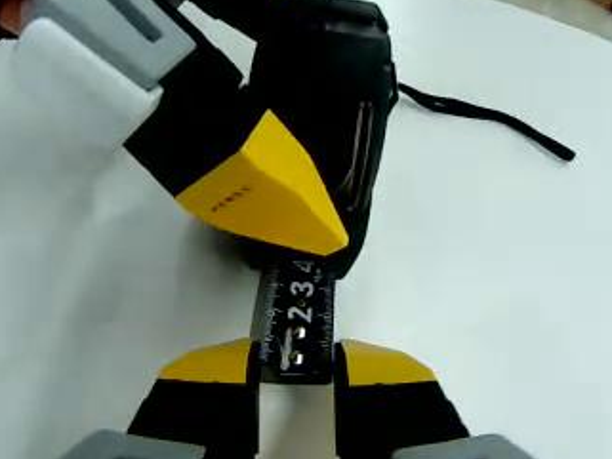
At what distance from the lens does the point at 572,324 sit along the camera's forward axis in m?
0.15

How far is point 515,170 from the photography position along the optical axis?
0.668ft

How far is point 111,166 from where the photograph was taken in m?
0.17

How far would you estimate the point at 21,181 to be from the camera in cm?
16.2

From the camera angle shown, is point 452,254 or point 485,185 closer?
point 452,254

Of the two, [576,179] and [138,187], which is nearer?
[138,187]

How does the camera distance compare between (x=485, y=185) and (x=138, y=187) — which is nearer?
(x=138, y=187)

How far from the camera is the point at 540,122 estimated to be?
23.5 cm

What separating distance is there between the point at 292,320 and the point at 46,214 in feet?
0.39

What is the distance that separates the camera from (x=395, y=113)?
220 millimetres

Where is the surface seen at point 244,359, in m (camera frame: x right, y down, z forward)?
(-0.015, 0.033, 0.097)

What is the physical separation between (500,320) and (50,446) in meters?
0.17

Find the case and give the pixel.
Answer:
(330, 105)

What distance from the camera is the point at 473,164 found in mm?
202

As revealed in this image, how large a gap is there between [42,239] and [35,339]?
1.82 inches

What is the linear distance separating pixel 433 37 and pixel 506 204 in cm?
17.3

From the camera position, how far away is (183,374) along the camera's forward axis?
0.290 ft

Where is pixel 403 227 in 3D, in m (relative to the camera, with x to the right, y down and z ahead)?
(0.042, 0.000, 0.174)
